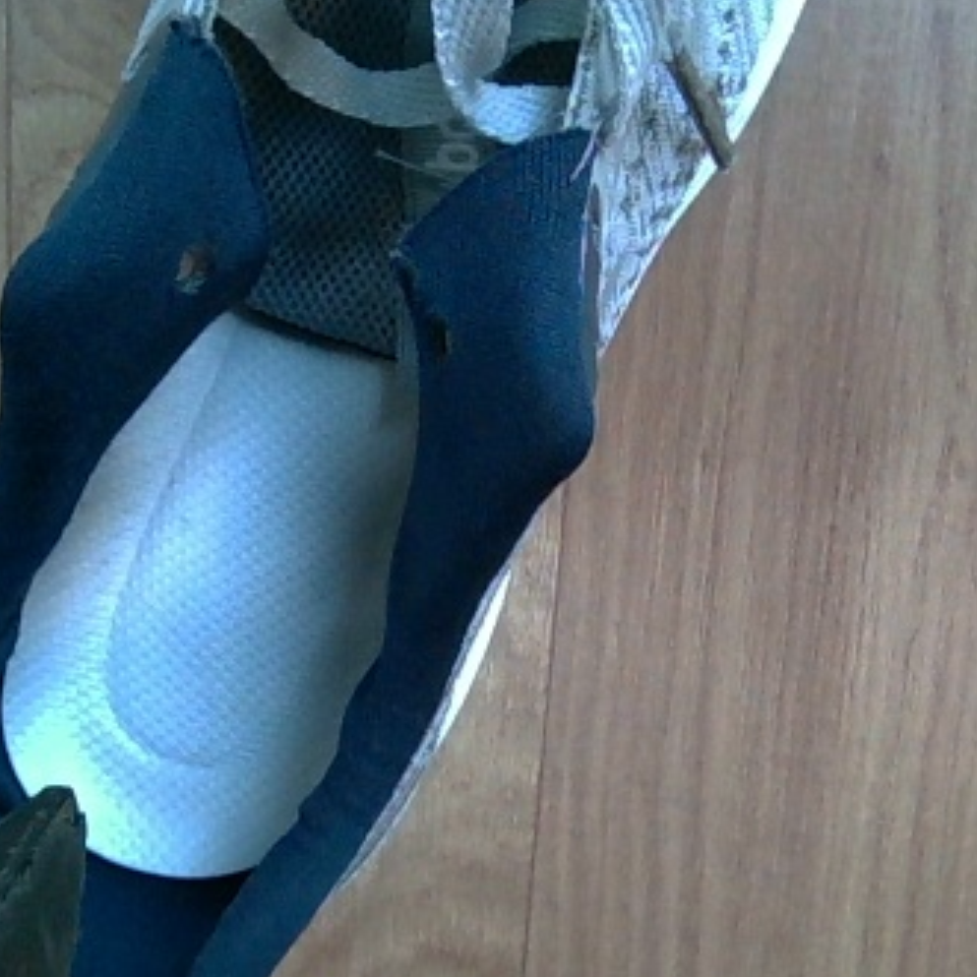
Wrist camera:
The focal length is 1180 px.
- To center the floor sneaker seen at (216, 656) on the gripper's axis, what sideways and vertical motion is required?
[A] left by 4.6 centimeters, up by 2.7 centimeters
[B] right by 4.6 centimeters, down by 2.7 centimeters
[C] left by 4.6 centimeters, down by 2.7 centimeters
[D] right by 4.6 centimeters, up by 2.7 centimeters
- C
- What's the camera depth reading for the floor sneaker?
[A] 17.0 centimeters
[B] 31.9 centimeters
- A
